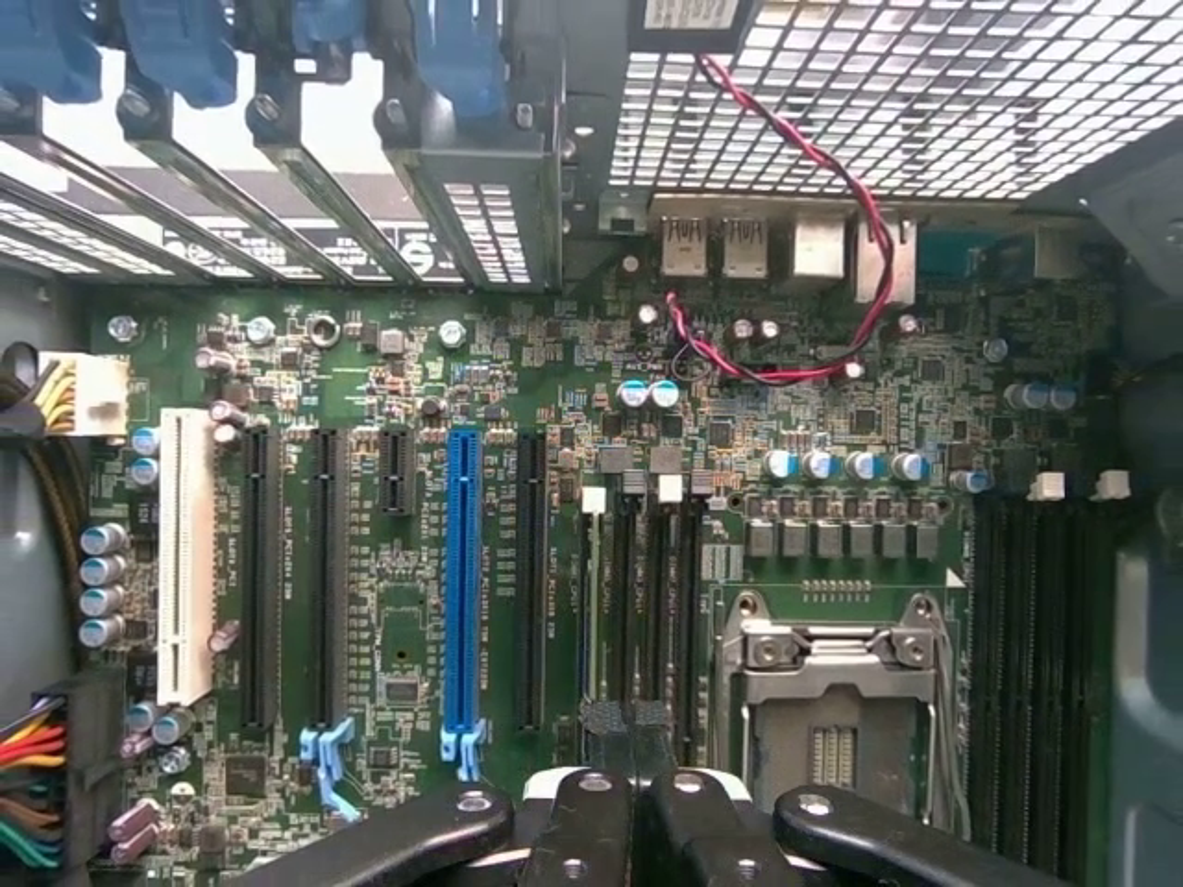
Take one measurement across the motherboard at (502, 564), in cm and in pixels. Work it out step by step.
Actual span: about 27.1 cm
Edge pixels: (121, 590), (973, 532)
Span in the image = sqrt((973 - 121)^2 + (590 - 532)^2) = 854 px
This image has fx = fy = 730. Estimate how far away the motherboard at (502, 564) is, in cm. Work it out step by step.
Distance = focal length * actual span / span in the image = 730 * 27.1 / 854 = 23.2 cm
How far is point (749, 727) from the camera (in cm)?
22.9
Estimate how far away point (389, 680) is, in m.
0.228
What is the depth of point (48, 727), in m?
0.199
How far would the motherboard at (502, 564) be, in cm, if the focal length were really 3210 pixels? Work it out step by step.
Distance = focal length * actual span / span in the image = 3210 * 27.1 / 854 = 101.9 cm
